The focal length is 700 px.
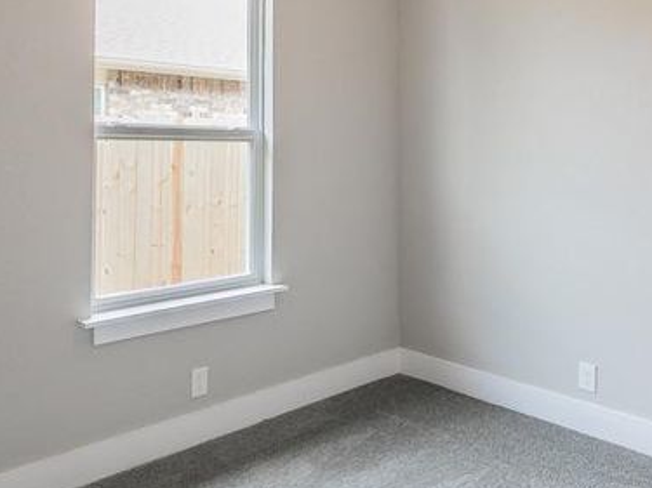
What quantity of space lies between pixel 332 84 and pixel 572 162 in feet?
4.15

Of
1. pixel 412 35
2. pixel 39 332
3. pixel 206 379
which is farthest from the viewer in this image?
pixel 412 35

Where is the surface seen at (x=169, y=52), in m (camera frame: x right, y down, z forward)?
(-0.67, -0.84, 2.98)

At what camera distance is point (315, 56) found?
3462 mm

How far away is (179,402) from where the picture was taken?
3.13 metres

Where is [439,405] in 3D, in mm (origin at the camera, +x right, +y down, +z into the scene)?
(578, 794, 3621)

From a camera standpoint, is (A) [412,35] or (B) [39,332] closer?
(B) [39,332]

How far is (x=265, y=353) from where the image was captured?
11.3 feet

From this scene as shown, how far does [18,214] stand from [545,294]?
7.68ft

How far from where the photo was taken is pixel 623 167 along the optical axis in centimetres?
301

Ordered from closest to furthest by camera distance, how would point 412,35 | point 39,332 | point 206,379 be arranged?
1. point 39,332
2. point 206,379
3. point 412,35

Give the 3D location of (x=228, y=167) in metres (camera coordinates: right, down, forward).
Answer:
(-0.45, -0.37, 3.27)

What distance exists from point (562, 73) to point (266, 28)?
56.0 inches

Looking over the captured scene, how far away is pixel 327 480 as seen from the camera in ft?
9.43

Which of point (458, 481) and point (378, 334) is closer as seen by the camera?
point (458, 481)

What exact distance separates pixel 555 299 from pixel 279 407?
4.67ft

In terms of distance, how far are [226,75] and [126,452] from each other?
5.43 ft

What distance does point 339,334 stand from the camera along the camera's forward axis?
12.4 feet

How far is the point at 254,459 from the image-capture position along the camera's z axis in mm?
3051

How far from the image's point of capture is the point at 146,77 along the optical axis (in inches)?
115

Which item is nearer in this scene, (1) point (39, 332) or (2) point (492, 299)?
(1) point (39, 332)

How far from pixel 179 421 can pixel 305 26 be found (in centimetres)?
192

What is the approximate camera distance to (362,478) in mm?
2882
